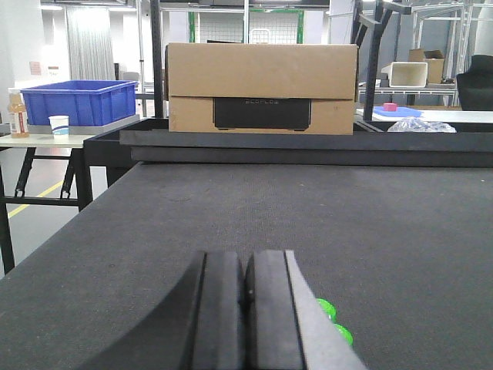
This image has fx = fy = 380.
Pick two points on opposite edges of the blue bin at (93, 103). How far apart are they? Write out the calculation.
True size ≈ 46.9 cm
Endpoints: (25, 103), (135, 103)
Size in pixels = 135 − 25 = 110 px
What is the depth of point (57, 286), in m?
0.43
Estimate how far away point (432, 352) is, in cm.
33.6
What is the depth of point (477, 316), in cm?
38.4
